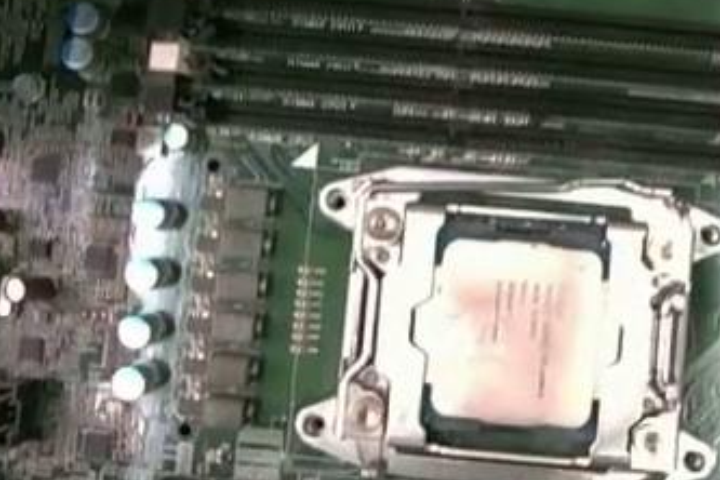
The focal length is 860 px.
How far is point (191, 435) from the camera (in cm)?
21.4
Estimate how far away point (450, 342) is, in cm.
20.8
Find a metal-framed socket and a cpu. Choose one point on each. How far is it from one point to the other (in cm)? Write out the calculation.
Metal-framed socket: pixel (362, 308), depth ≈ 21.3 cm
Cpu: pixel (513, 338), depth ≈ 20.8 cm
Offset in the image plane ≈ 3.8 cm
Depth offset = 21.3 − 20.8 = 0.5 cm
Straight-line distance = √(offset in the image plane² + depth offset²) = √(3.8² + 0.5²) = 3.8 cm
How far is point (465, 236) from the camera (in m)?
0.212
